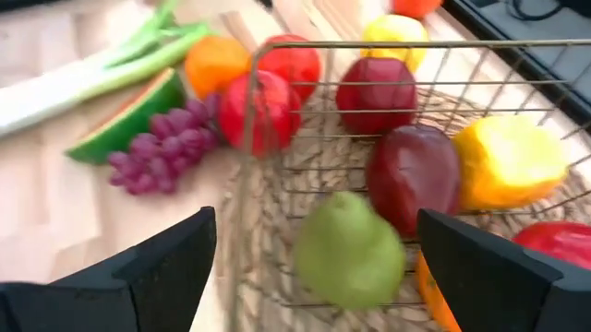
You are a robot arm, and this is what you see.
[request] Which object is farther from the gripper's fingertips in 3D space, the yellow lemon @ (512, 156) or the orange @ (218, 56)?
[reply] orange
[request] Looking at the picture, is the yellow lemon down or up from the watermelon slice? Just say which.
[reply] down
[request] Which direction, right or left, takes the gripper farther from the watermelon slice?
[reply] right
